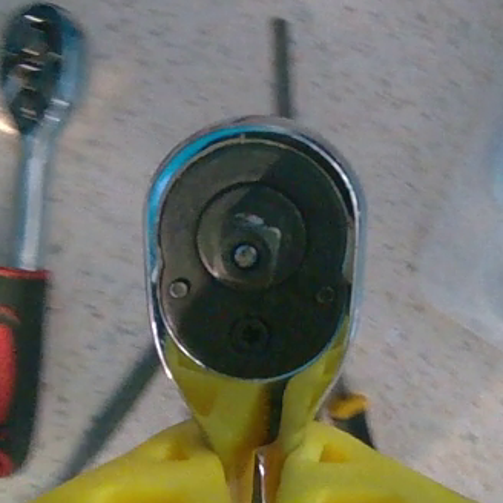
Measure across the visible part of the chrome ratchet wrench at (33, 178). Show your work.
True size ≈ 14.7 cm
Edges: (9, 474), (48, 4)
Apparent size = √((48 - 9)² + (474 - 4)²) = 472 px
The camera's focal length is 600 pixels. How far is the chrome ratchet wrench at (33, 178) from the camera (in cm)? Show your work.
Depth = focal length · true size / apparent size = 600 · 14.7 / 472 = 18.7 cm
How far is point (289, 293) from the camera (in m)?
0.075
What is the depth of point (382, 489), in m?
0.070
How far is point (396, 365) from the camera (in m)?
0.269
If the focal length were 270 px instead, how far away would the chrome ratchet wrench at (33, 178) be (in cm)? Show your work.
Depth = focal length · true size / apparent size = 270 · 14.7 / 472 = 8.4 cm
